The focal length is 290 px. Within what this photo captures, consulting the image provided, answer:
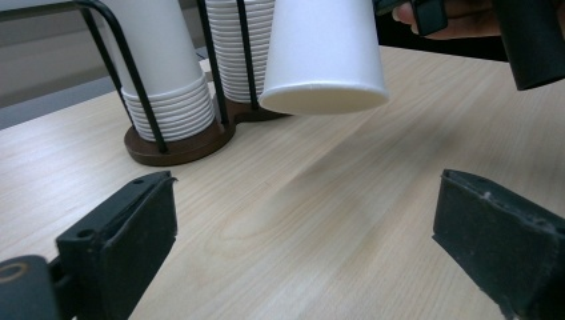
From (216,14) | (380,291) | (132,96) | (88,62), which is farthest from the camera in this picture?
(88,62)

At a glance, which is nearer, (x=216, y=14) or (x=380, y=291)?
(x=380, y=291)

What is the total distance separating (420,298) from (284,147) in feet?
0.518

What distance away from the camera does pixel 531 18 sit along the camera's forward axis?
0.162 meters

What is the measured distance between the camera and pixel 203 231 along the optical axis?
0.188 metres

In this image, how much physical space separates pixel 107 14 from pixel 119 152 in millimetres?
134

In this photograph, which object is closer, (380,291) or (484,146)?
(380,291)

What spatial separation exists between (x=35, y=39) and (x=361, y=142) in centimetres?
147.9

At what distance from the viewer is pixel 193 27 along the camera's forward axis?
5.416 ft

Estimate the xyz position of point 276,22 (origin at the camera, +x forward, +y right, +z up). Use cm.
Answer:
(17.4, -0.4, 8.4)

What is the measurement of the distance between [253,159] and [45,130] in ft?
0.856

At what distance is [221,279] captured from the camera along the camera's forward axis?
16.0 cm

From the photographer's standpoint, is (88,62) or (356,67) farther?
(88,62)

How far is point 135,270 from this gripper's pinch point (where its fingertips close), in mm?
66

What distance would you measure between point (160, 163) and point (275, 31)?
5.80 inches

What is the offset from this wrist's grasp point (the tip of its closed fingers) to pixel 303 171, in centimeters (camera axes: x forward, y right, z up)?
(11.9, 0.7, -0.1)

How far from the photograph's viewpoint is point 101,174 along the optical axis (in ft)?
0.818

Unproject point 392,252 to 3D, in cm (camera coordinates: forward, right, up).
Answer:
(16.6, 6.3, -5.3)

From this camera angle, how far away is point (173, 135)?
255 mm

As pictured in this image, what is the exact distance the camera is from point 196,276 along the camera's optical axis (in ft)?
0.532

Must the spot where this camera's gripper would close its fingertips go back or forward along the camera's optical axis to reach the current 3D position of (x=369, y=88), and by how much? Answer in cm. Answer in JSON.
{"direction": "forward", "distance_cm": 4.1}

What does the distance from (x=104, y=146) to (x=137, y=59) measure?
11.6cm

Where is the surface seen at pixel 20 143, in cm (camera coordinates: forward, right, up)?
(30.8, -28.1, 1.8)

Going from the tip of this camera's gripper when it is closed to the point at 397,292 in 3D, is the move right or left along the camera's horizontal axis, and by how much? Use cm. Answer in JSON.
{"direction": "right", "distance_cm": 4.9}

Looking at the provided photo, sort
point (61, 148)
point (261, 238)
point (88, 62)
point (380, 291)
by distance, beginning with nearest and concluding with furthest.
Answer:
1. point (380, 291)
2. point (261, 238)
3. point (61, 148)
4. point (88, 62)

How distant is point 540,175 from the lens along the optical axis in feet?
0.688

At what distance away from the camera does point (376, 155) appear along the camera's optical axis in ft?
0.798
